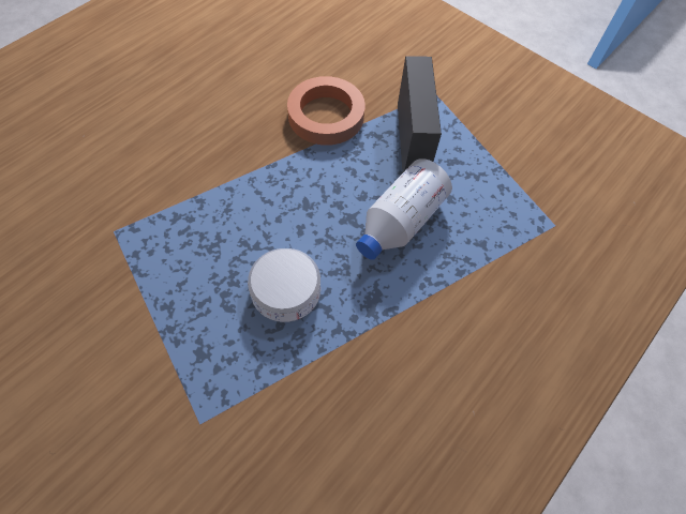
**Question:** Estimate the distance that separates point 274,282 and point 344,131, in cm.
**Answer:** 25.7

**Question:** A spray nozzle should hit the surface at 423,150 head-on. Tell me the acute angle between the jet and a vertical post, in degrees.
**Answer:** 90

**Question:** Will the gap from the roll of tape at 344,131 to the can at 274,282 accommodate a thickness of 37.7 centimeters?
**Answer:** no

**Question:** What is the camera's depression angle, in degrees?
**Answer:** 61

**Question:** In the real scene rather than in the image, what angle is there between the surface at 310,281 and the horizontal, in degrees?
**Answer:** 1

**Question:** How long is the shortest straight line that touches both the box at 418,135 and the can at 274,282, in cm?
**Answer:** 18.9

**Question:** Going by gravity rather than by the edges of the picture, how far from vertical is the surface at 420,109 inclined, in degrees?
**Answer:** 90

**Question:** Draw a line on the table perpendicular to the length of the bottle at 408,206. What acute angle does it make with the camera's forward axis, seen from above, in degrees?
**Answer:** 51

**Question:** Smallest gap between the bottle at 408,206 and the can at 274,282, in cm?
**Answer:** 5.5

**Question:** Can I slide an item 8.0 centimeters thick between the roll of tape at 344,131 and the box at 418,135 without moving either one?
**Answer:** no

